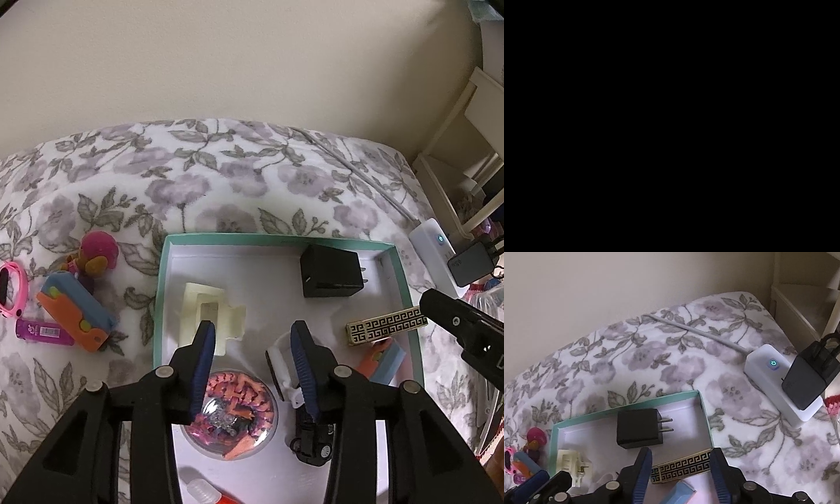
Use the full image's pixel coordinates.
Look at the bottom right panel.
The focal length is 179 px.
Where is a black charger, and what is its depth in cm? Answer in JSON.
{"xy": [638, 428], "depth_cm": 20.3}
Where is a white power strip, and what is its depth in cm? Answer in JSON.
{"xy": [777, 381], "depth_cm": 19.5}
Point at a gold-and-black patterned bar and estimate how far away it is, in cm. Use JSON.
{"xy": [682, 468], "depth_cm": 16.9}
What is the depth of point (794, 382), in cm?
15.8
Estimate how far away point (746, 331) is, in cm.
27.7
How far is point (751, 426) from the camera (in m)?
0.21
